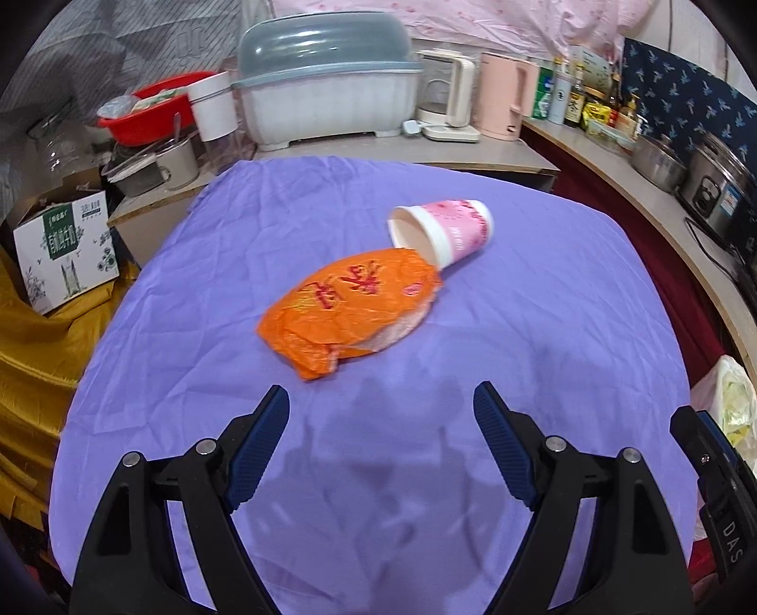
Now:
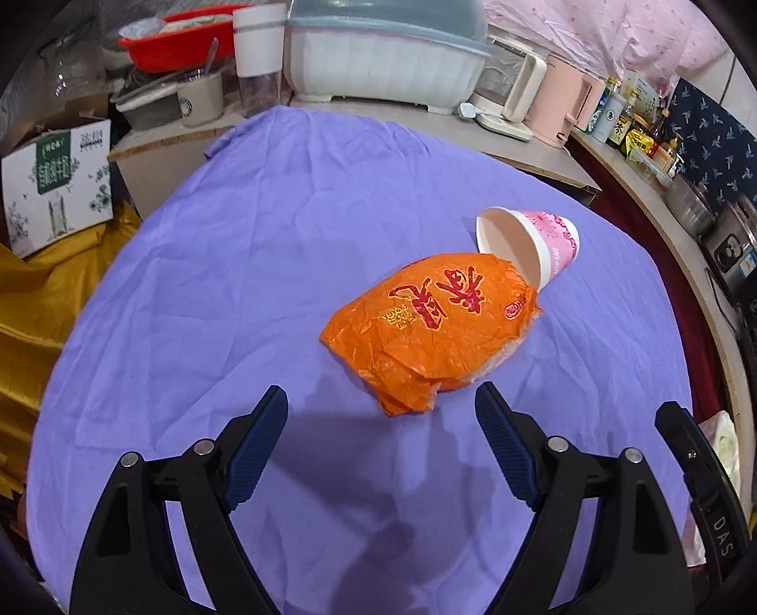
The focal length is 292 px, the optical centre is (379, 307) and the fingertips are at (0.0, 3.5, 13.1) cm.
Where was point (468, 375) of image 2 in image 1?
[362, 342]
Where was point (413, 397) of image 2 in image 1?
[315, 362]
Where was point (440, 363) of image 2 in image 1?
[331, 333]
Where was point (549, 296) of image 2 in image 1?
[471, 273]
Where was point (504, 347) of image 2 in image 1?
[403, 318]
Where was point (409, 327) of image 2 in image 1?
[309, 311]
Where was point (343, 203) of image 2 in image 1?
[282, 233]
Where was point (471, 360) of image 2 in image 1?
[363, 330]
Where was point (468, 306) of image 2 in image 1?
[366, 290]
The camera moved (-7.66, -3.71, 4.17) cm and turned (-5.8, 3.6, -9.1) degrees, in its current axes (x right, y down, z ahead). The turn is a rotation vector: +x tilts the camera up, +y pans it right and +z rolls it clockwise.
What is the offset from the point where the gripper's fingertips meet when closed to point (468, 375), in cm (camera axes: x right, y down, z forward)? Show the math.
Match in image 1: (362, 342)
Lens distortion: small
Without the rotation = (362, 342) rotated by (5.8, -3.6, 9.1) degrees = (341, 308)
Parallax in x = 341 - 468 = -127 px
Pixels from centre = 341 - 379 = -38 px
Depth = (focal length · move right - pixels from centre · move ahead) / parallax = (292 · (-7.66) - (-38) · 4.17) / (-127) = (-2236.72 - (-158.46)) / (-127) = -2078.26 / (-127) = 16.4 cm
Right of the camera ≈ 5.3 cm
Down from the camera ≈ 4.0 cm
Offset = (right, down, depth) - fingertips = (5.3, 4.0, 16.4) - (0.0, 3.5, 13.1) = (5.3, 0.5, 3.3) cm
Would closing now pinch that exact spot? no
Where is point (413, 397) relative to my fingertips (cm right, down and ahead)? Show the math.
Match in image 1: (315, 362)
Lens distortion: small
Without the rotation = (315, 362) rotated by (5.8, -3.6, 9.1) degrees = (291, 320)
Parallax in x = 291 - 413 = -122 px
Pixels from centre = 291 - 379 = -88 px
Depth = (focal length · move right - pixels from centre · move ahead) / parallax = (292 · (-7.66) - (-88) · 4.17) / (-122) = (-2236.72 - (-366.96)) / (-122) = -1869.76 / (-122) = 15.3 cm
Right of the camera ≈ 1.9 cm
Down from the camera ≈ 4.9 cm
Offset = (right, down, depth) - fingertips = (1.9, 4.9, 15.3) - (0.0, 3.5, 13.1) = (1.9, 1.4, 2.2) cm
Would closing now pinch that exact spot? no
